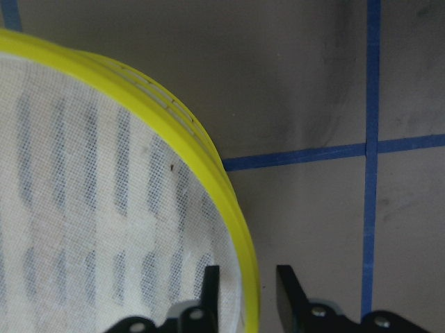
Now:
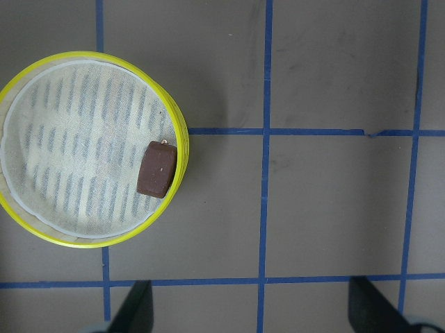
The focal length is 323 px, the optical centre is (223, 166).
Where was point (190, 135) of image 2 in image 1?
[230, 175]
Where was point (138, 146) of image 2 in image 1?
[132, 256]
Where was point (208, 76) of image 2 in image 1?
[253, 50]
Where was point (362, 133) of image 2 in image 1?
out of view
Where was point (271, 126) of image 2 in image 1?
[380, 137]
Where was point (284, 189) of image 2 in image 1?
[402, 246]
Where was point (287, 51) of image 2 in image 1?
out of view
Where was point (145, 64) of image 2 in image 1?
[116, 37]
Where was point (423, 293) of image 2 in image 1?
out of view
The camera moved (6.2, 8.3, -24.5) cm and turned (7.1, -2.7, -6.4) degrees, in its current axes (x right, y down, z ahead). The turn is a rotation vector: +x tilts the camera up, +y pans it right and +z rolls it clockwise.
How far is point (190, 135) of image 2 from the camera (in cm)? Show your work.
Match in image 1: (230, 175)
Lens distortion: small
With the camera's turn undone = (230, 175) rotated by (-7.1, 2.7, 6.4) degrees = (242, 217)
Parallax in y = 217 - 135 = 82 px
Pixels from centre = 217 - 166 = 51 px
Depth = (focal length · move down - pixels from centre · move ahead) / parallax = (323 · 8.3 - 51 · (-24.5)) / 82 = (2680.9 - (-1249.5)) / 82 = 3930.4 / 82 = 47.9 cm
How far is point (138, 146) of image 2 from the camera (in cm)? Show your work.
Match in image 1: (132, 256)
Lens distortion: small
With the camera's turn undone = (132, 256) rotated by (-7.1, 2.7, 6.4) degrees = (133, 289)
Parallax in y = 289 - 146 = 143 px
Pixels from centre = 289 - 166 = 123 px
Depth = (focal length · move down - pixels from centre · move ahead) / parallax = (323 · 8.3 - 123 · (-24.5)) / 143 = (2680.9 - (-3013.5)) / 143 = 5694.4 / 143 = 39.8 cm
